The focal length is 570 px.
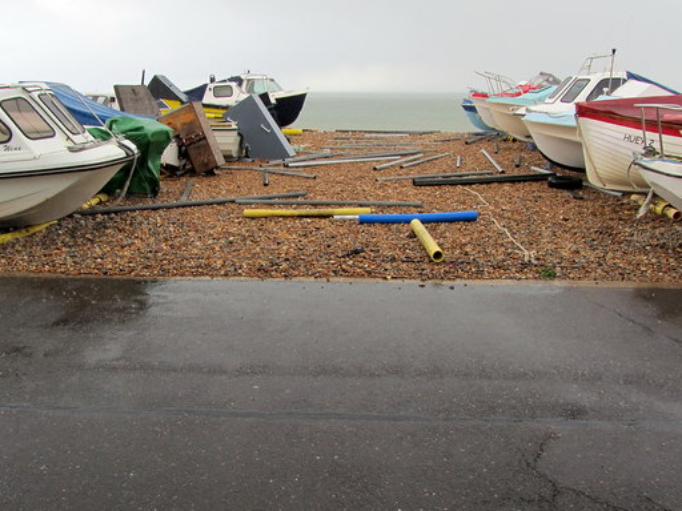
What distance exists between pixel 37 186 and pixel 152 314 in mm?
3565

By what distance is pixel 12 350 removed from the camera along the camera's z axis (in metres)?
4.84

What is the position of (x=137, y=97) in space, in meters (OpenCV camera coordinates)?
(-6.26, -4.85, 17.59)

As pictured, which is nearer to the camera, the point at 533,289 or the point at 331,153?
the point at 533,289

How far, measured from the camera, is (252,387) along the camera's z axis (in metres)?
4.21

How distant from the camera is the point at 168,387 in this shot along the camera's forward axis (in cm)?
421

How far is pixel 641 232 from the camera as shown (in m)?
8.40

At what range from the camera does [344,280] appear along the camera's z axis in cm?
664

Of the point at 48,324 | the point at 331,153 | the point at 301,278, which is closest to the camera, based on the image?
the point at 48,324

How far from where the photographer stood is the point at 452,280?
6659 mm

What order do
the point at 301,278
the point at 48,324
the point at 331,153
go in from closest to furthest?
the point at 48,324 → the point at 301,278 → the point at 331,153

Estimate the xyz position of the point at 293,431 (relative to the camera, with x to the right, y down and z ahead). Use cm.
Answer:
(-31, 114, 366)

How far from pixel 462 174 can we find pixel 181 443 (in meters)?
11.6

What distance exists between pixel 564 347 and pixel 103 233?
6.68m

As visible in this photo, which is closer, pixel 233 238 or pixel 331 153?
pixel 233 238

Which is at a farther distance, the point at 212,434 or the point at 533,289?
the point at 533,289

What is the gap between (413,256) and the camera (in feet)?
24.3

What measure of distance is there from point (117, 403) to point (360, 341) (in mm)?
2065

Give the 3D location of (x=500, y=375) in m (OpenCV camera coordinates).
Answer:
(1.23, 0.93, 4.42)

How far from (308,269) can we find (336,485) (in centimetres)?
397

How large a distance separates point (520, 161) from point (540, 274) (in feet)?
33.5

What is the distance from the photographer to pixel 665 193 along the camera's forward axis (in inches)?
313

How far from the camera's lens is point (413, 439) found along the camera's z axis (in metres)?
3.58
